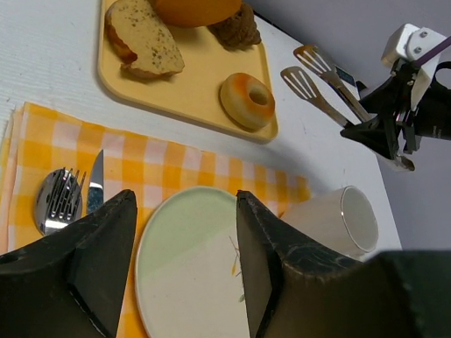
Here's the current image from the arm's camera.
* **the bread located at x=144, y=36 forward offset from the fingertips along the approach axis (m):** 0.307
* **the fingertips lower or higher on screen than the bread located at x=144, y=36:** lower
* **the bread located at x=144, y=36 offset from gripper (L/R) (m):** 0.064 to the left
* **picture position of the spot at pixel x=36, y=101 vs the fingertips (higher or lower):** higher
